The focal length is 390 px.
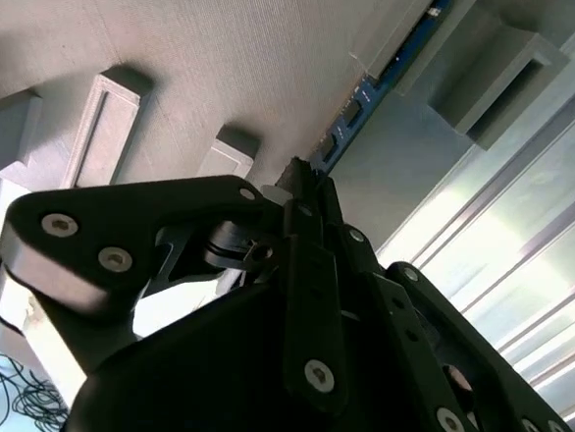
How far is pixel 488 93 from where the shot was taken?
12.3 centimetres

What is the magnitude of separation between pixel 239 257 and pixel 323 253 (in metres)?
0.026

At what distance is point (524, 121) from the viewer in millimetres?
156

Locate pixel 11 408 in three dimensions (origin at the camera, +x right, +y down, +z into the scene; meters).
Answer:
(-1.114, 0.778, 1.528)

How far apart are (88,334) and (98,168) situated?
0.106 metres

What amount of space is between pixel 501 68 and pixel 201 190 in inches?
3.90

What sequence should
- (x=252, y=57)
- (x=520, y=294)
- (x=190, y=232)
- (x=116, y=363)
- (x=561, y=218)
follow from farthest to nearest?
(x=520, y=294), (x=561, y=218), (x=252, y=57), (x=190, y=232), (x=116, y=363)

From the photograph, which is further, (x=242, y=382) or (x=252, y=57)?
(x=252, y=57)

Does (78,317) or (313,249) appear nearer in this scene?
(78,317)

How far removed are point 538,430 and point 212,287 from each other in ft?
0.516

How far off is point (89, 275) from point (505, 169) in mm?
165

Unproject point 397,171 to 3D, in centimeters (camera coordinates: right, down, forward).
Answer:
(4.6, -1.9, 16.4)

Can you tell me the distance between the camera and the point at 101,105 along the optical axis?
142 mm

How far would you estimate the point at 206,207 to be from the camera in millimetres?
100

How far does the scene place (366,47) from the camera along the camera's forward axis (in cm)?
13.2

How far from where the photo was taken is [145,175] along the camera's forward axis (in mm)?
167

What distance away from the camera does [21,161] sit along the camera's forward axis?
16.6 cm

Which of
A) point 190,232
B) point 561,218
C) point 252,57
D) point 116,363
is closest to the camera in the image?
point 116,363

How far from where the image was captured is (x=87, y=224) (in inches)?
3.05

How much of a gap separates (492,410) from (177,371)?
7.1 centimetres

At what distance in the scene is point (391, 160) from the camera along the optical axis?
16.1cm

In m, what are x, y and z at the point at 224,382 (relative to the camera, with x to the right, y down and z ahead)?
(-0.011, 0.028, 0.065)

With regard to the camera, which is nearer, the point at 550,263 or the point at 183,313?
the point at 550,263
